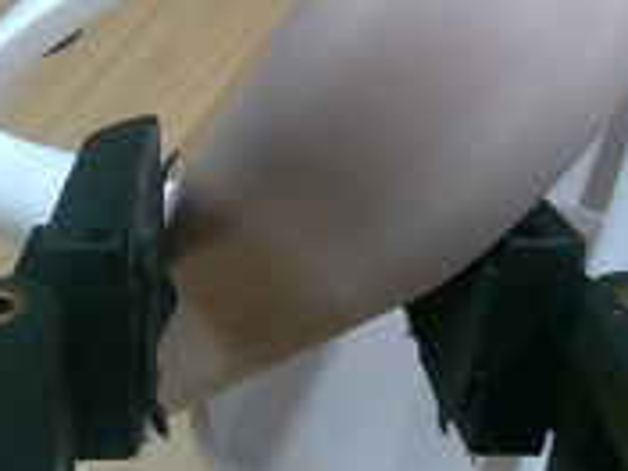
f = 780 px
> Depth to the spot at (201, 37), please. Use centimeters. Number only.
49
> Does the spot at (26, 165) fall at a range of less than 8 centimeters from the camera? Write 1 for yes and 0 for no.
0
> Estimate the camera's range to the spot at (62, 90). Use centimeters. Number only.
47
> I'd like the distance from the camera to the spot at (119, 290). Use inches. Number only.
3
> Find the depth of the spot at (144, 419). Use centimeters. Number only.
9
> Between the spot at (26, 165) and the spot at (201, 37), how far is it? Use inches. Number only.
16
